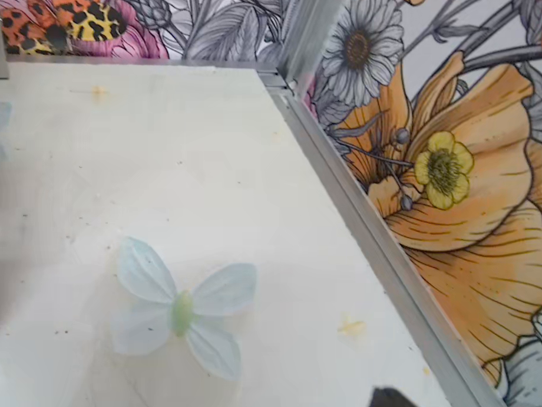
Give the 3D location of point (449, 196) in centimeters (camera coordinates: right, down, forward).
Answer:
(15.2, -0.7, 40.8)

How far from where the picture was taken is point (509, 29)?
0.355m

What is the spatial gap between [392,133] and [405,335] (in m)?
0.209

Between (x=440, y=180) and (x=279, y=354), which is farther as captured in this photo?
(x=440, y=180)

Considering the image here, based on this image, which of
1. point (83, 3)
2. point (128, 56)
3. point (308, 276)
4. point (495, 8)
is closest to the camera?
point (308, 276)

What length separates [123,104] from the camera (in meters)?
0.378

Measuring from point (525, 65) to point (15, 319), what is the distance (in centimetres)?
40.0

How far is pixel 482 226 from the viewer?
385mm

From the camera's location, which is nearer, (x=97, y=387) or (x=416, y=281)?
(x=97, y=387)

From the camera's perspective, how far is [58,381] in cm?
21.0

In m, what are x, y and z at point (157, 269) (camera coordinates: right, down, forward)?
(-0.084, 0.046, 0.280)

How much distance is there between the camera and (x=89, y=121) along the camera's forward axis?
34.7 centimetres

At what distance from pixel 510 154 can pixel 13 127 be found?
0.413 meters

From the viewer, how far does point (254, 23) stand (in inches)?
20.13

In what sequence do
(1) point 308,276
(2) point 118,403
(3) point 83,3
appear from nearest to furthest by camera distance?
(2) point 118,403 < (1) point 308,276 < (3) point 83,3

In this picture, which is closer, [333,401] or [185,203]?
[333,401]

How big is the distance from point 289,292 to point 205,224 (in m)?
0.081

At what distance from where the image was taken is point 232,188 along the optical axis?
35.9cm

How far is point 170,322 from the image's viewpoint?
10.24 inches

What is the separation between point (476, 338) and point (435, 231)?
8.9 centimetres

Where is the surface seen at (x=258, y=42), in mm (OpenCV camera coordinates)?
(-21, -202, 536)

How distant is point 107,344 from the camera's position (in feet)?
0.770

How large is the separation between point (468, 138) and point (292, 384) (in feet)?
0.827
